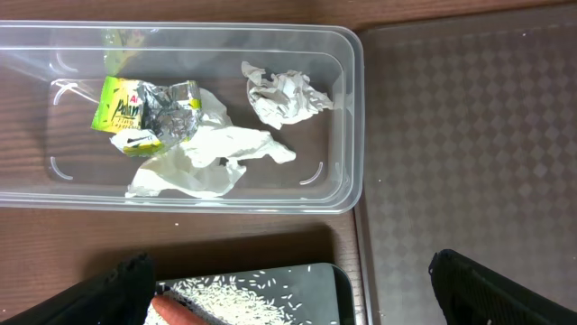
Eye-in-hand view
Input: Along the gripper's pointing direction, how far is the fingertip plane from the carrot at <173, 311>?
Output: ~12 centimetres
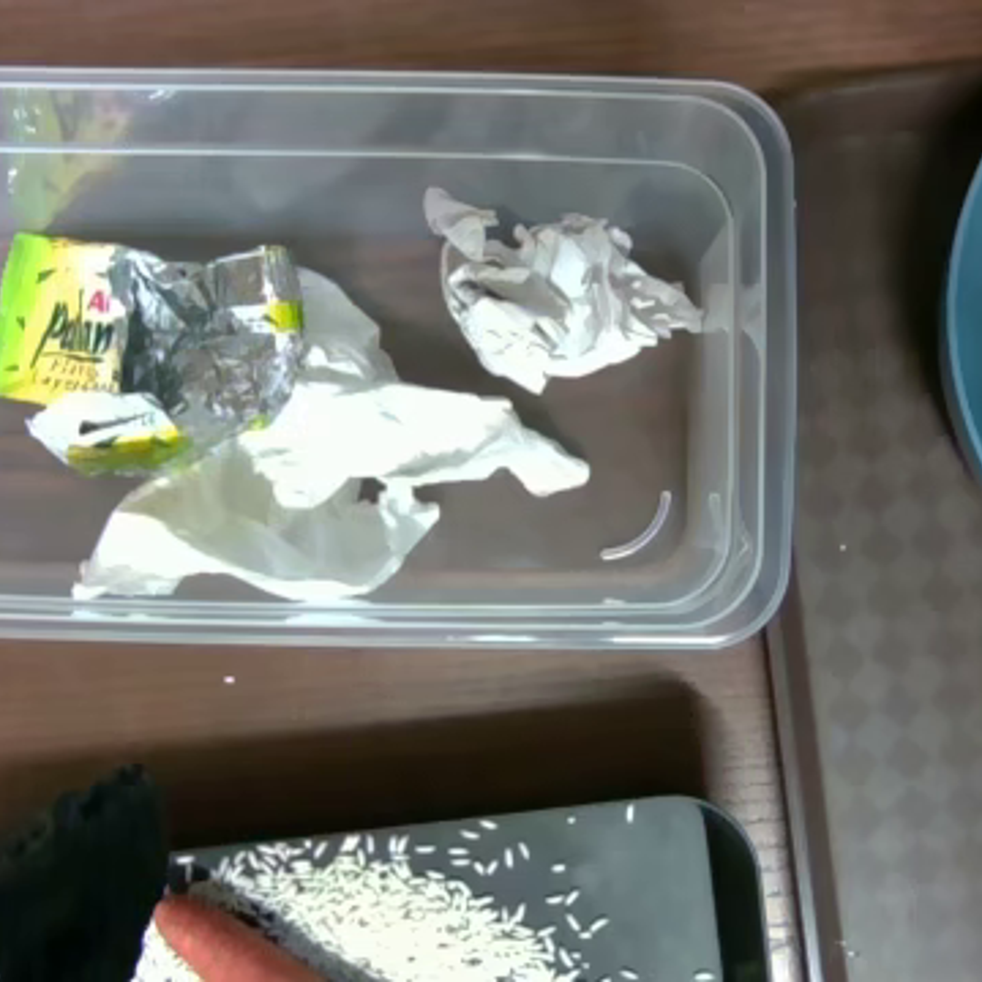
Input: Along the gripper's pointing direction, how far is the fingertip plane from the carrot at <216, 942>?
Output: ~12 centimetres
